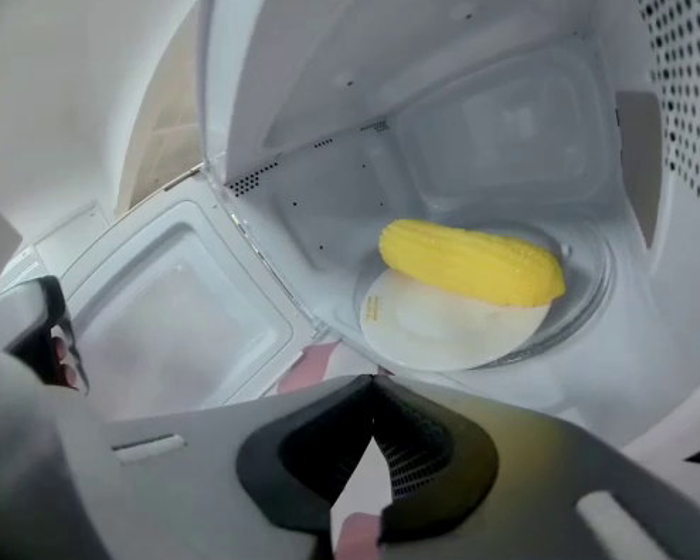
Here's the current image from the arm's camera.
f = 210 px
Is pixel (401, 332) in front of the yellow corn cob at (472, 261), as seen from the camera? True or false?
False.
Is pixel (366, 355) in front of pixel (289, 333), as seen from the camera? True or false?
True.
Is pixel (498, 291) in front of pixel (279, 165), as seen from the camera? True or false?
True.
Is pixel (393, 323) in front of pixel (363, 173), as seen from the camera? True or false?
True.
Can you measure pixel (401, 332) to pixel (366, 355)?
0.083 meters.
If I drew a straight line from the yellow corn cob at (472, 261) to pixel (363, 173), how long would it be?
0.223 meters.
